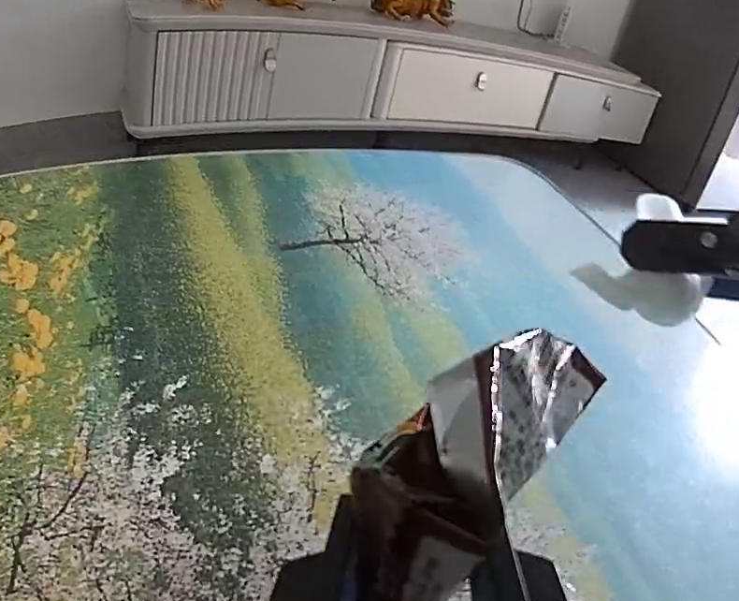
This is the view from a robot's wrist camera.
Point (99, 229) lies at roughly 305 millimeters from the camera.
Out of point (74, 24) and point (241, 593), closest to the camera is point (241, 593).
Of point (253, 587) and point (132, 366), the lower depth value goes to point (253, 587).
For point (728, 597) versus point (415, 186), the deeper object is point (415, 186).
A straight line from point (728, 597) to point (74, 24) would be 1639 millimeters long.
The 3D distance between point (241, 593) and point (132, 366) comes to 111 millimeters.
